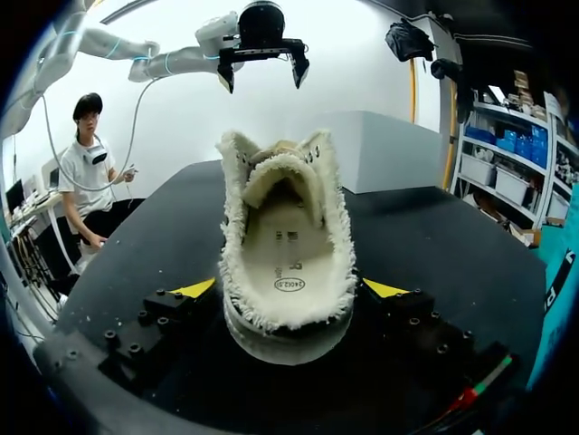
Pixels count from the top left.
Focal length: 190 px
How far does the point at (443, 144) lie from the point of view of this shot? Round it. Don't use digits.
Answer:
one hundred forty-five centimetres
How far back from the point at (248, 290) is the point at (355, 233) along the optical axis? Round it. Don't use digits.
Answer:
twelve centimetres
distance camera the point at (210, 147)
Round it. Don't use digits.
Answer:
one hundred twenty-nine centimetres
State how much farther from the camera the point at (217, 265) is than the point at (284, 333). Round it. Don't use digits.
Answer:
nine centimetres
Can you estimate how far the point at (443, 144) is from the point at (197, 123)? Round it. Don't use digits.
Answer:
two hundred thirty-six centimetres
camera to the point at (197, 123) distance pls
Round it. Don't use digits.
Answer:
one hundred seventeen centimetres
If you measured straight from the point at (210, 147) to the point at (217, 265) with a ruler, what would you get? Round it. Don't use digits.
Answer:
one hundred thirty-nine centimetres
